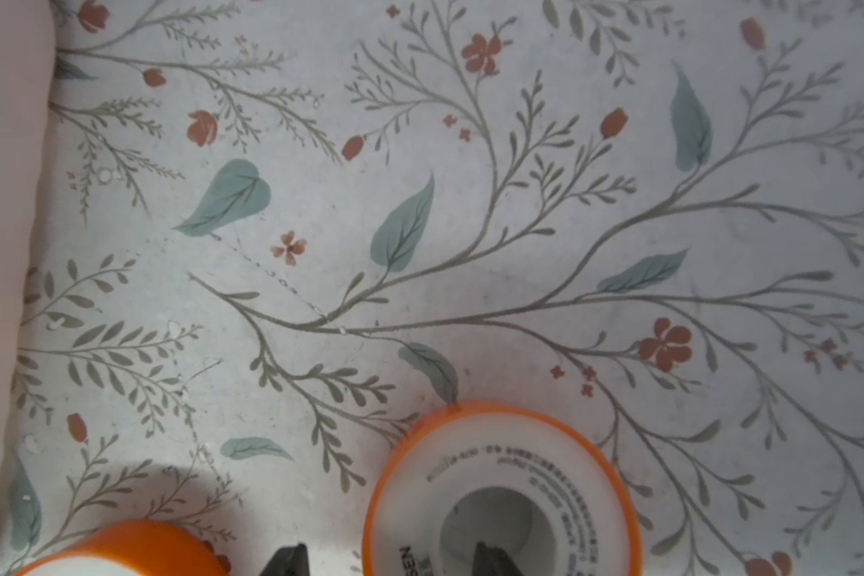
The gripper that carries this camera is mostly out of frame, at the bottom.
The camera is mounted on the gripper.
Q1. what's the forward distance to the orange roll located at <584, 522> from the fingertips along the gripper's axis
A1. 0.008 m

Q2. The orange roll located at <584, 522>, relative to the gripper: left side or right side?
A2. Right

